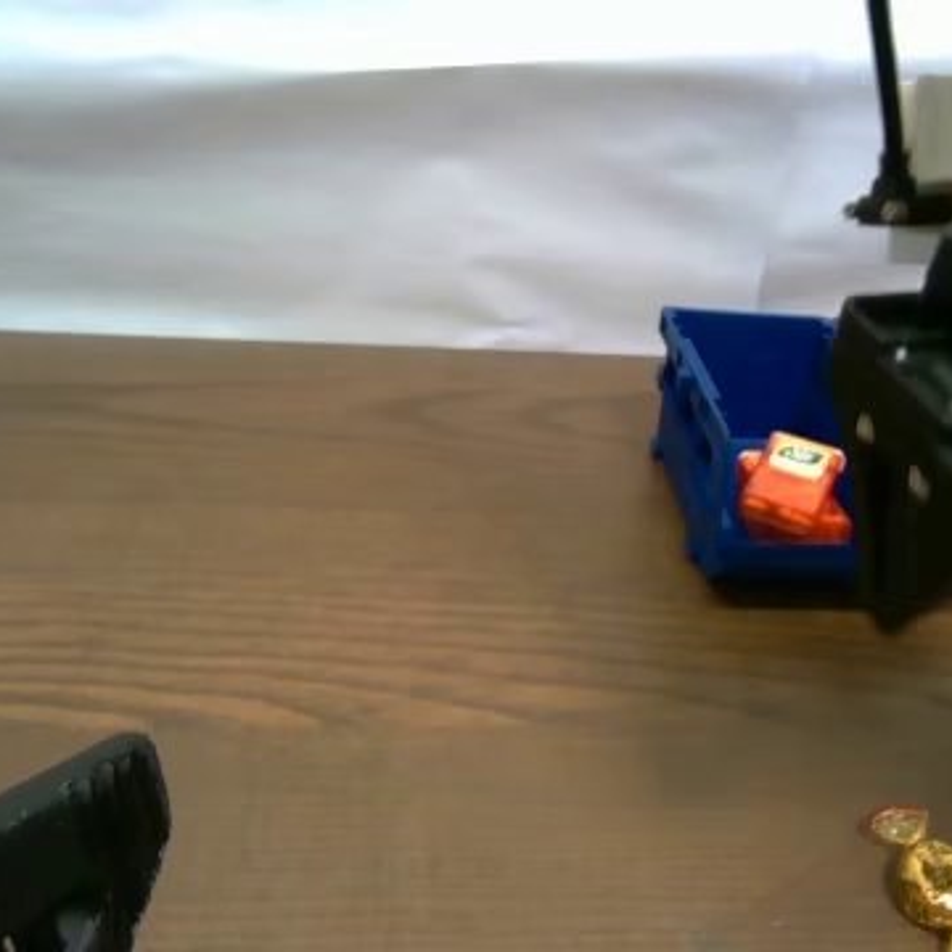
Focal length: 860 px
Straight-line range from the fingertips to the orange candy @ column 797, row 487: 32.4 centimetres.
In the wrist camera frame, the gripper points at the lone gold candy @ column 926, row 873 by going down.
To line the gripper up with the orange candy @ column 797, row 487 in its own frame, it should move 9.1 centimetres to the right and 10.9 centimetres down.
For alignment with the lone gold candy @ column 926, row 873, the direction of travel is right.
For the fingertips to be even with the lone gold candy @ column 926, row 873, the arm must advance 12.3 centimetres.
